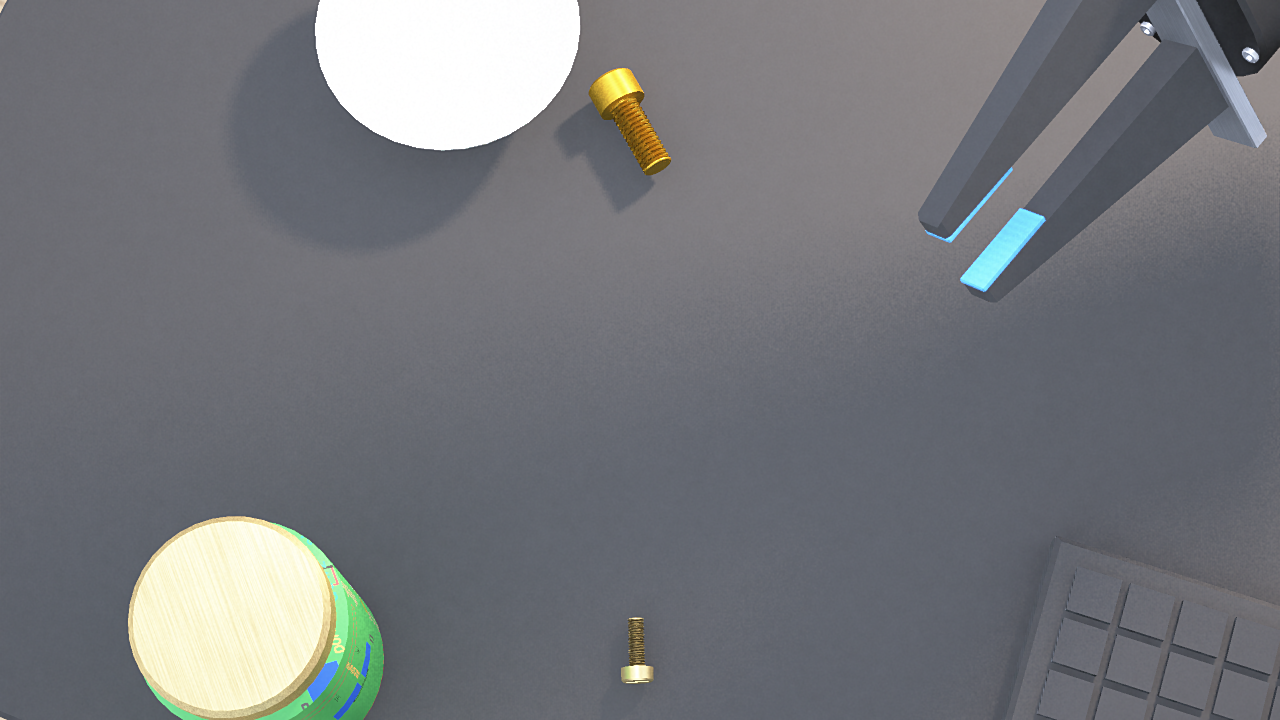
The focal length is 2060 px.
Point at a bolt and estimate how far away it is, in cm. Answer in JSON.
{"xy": [636, 656], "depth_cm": 72.4}
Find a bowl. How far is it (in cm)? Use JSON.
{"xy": [446, 65], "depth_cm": 79.4}
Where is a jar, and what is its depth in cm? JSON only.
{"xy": [253, 627], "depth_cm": 62.7}
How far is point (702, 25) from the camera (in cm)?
80.2
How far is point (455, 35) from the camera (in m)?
0.798
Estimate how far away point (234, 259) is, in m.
0.777
